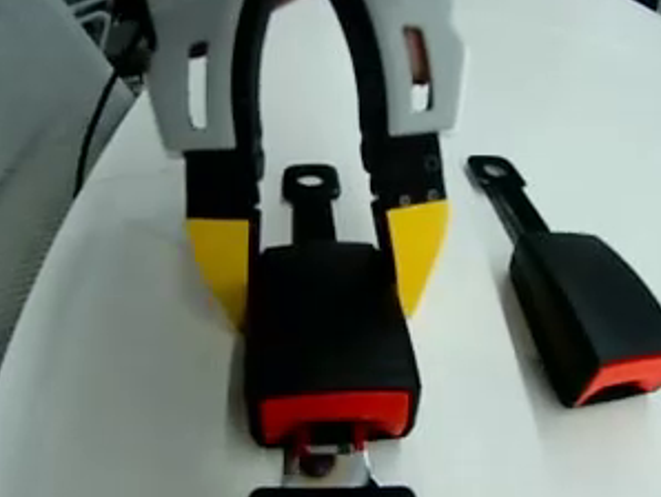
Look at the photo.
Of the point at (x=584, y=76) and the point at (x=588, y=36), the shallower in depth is the point at (x=584, y=76).
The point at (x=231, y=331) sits 0.170 m from the camera.
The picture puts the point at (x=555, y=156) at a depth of 0.277 m.
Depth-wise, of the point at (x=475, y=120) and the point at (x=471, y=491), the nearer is the point at (x=471, y=491).
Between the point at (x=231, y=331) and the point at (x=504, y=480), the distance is 0.110 m.
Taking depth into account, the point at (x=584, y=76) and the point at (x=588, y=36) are 0.234 m apart.
